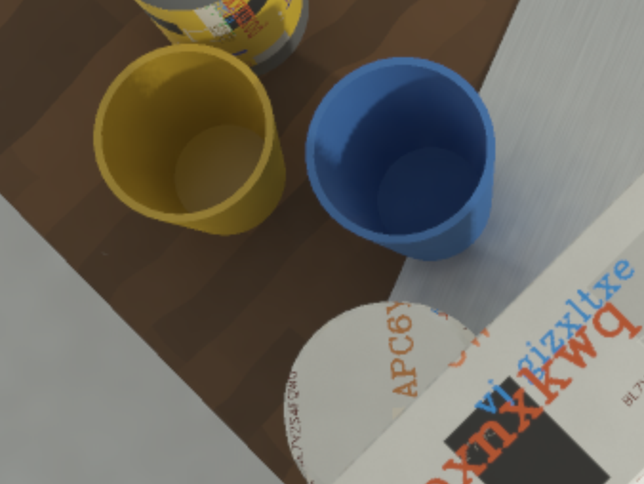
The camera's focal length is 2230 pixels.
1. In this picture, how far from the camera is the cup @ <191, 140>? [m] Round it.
It's roughly 0.91 m from the lens.
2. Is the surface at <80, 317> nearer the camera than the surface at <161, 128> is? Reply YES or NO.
NO
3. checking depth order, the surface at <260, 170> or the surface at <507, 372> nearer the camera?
The closer one is the surface at <507, 372>.
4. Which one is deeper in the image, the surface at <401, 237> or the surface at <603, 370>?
The surface at <401, 237>, I'd say.
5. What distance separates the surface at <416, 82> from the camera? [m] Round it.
0.83 m, roughly.
